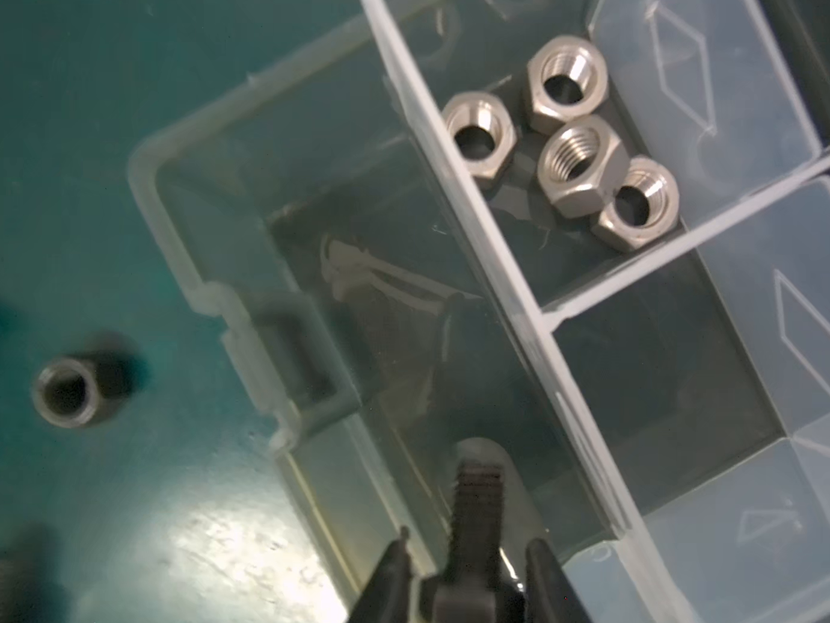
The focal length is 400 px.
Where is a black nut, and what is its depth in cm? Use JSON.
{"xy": [72, 391], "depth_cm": 13.5}
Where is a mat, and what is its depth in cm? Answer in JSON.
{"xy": [26, 109], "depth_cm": 14.4}
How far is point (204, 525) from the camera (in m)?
0.14
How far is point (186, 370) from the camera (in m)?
0.14
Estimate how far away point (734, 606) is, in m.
0.09
